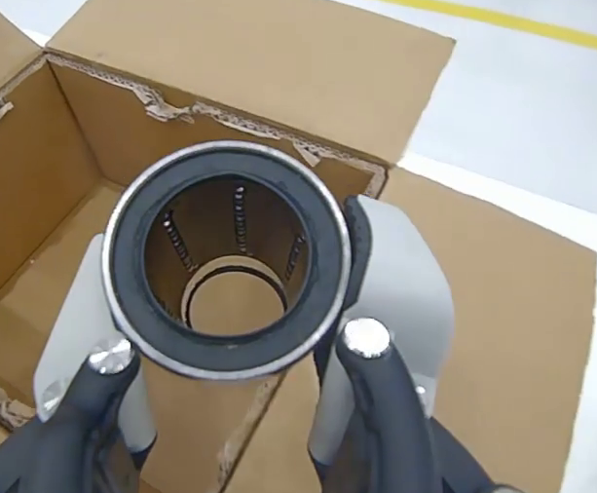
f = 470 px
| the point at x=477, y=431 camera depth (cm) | 20.7 |
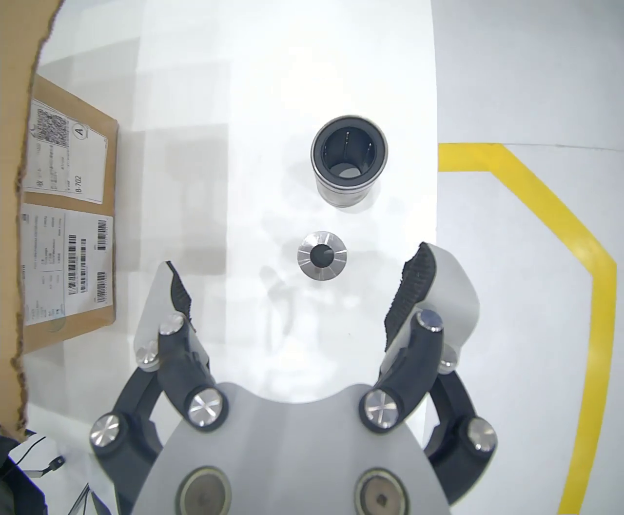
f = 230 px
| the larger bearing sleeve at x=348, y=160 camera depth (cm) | 21.3 |
